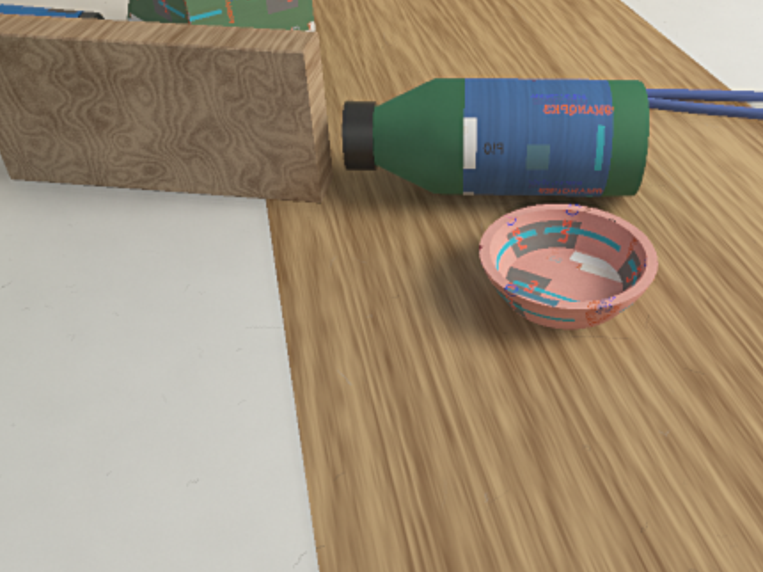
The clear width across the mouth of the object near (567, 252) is 5.9 cm.
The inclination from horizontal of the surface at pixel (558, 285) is 0 degrees.
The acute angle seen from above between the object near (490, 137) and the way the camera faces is 83 degrees.
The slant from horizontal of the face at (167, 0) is 90 degrees.
